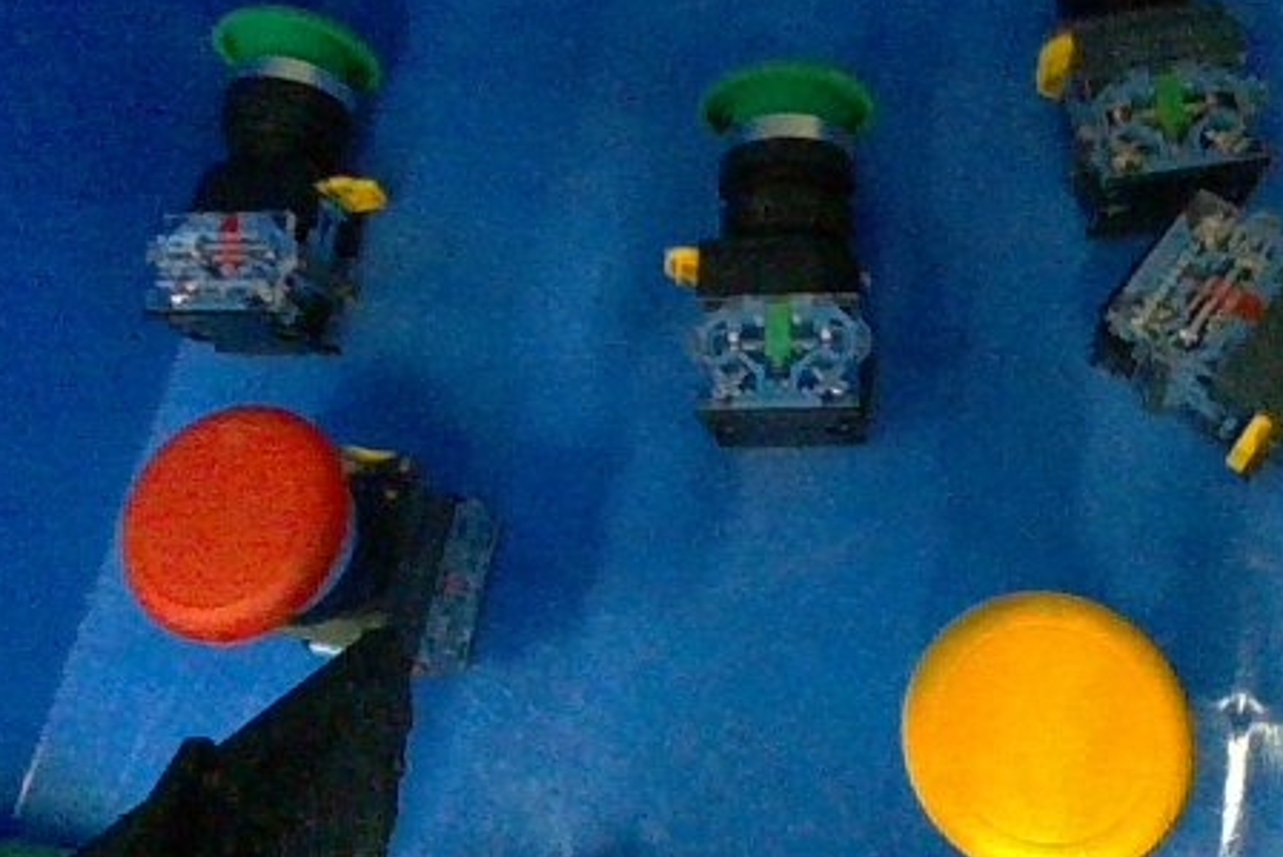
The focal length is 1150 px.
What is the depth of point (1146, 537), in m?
0.218
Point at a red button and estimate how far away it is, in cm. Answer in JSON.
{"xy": [233, 523], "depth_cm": 17.3}
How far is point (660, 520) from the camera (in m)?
0.232
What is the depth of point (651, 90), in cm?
26.9
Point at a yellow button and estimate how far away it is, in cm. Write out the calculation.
Position in the image: (1046, 735)
Edge pixels: (942, 629), (1152, 849)
Span in pixels = √((1152 − 942)² + (849 − 629)²) = 304 px
Actual span ≈ 3.6 cm
Distance = focal length × actual span / span in pixels = 1150 × 3.6 / 304 = 13.6 cm
